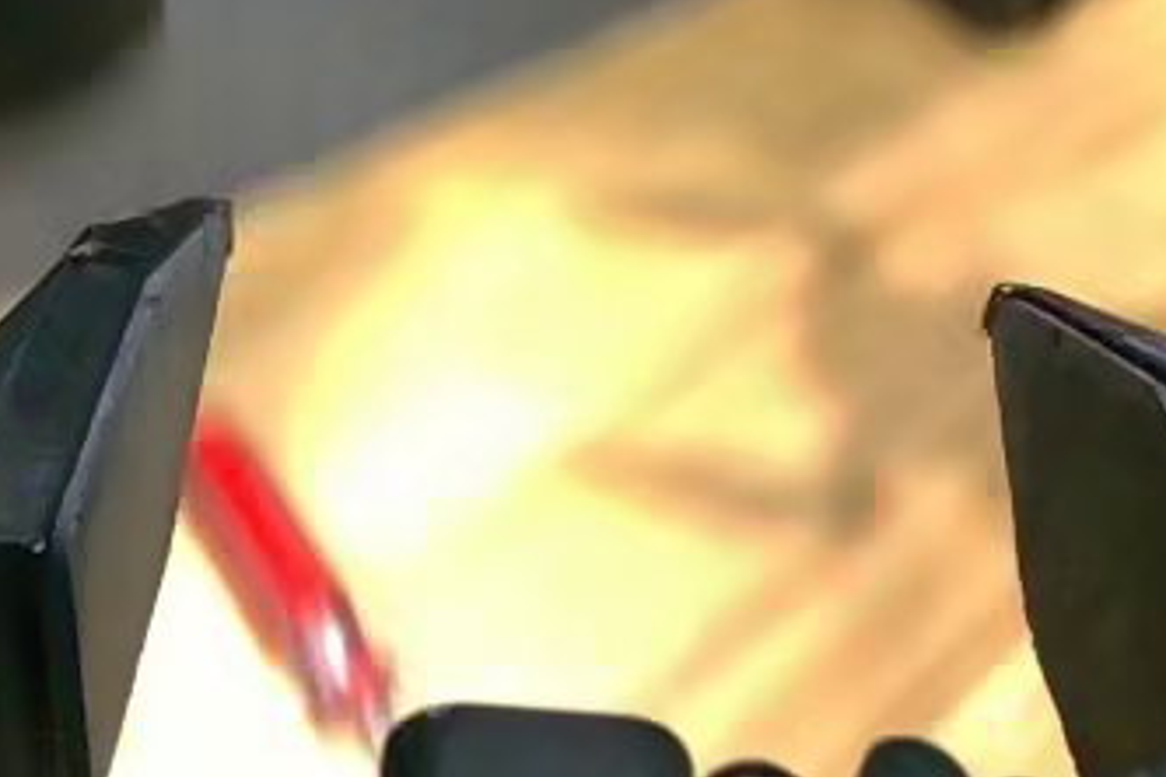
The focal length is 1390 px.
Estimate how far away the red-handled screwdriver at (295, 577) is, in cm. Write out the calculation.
Actual size ≈ 2.3 cm
Endpoints: (244, 610), (324, 559)
Apparent size = √((324 - 244)² + (610 - 559)²) = 95 px
Distance = focal length × actual size / apparent size = 1390 × 2.3 / 95 = 33.7 cm
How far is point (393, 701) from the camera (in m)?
0.33
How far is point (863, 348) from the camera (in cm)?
41.2
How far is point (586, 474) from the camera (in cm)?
37.8
